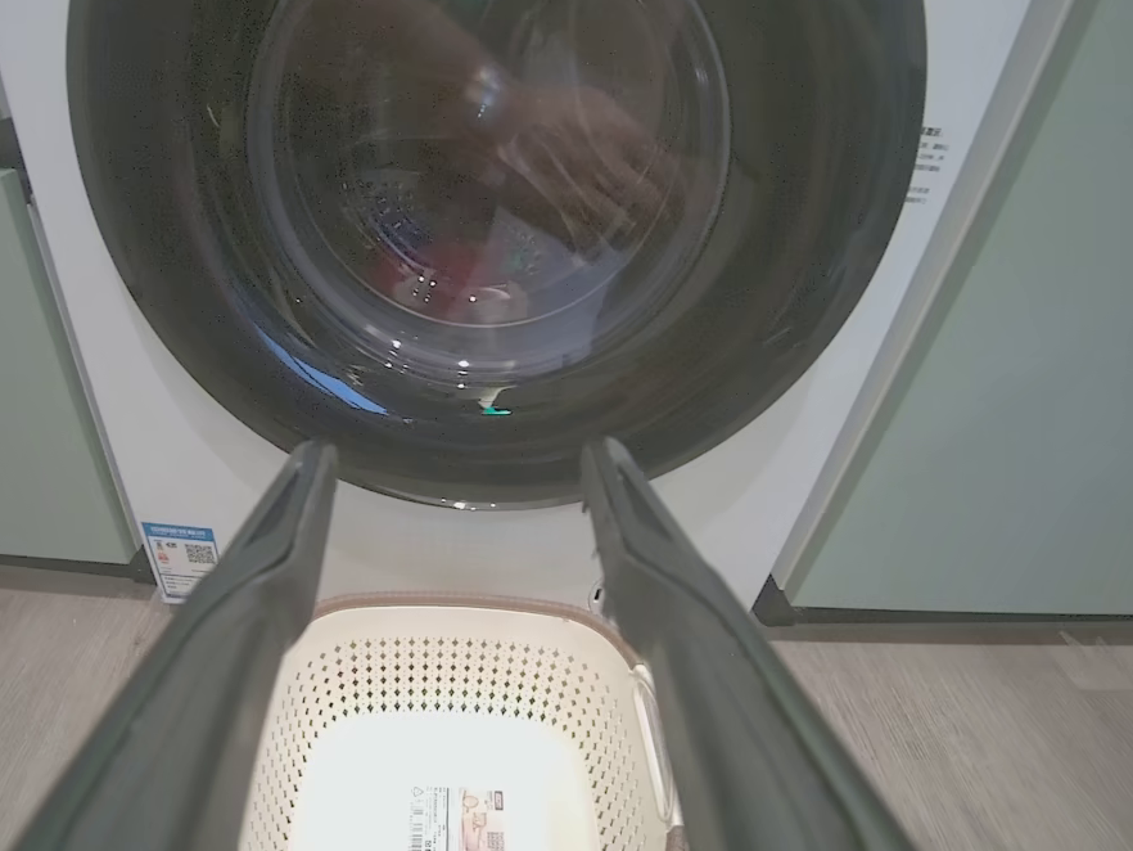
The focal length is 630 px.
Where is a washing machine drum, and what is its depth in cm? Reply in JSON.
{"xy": [499, 170], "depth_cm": 42.0}
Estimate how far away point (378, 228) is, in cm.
45.3
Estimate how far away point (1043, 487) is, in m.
0.535
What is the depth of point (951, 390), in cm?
47.8
